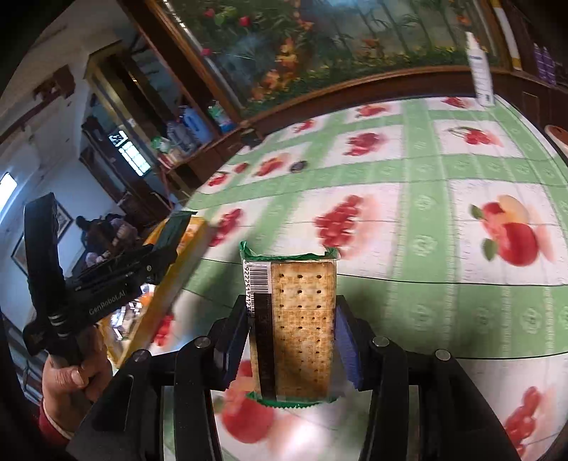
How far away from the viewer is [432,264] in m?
0.154

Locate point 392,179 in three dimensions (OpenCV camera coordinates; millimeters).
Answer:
(127, -80, 243)

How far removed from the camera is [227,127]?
141.8cm

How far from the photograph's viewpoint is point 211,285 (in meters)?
0.278

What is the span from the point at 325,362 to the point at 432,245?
13.8cm

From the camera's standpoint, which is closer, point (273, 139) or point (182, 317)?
point (182, 317)

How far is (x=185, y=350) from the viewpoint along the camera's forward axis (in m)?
0.068

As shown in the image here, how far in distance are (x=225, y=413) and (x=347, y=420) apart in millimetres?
108

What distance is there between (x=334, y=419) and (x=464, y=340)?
0.106 metres

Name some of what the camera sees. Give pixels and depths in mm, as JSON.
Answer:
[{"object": "basket", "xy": [170, 283], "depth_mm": 294}]

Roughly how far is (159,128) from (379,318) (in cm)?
246.2

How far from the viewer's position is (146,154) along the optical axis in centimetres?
187.9

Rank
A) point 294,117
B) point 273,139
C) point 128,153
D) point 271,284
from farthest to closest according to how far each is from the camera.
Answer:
point 128,153, point 294,117, point 273,139, point 271,284

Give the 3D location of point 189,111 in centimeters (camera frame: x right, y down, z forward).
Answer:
(-79.9, -105.8, 137.1)

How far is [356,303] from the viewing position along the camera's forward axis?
16.9 cm

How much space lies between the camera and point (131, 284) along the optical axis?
140 mm

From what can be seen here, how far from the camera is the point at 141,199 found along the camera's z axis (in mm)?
3133

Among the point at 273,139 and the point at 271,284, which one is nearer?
the point at 271,284
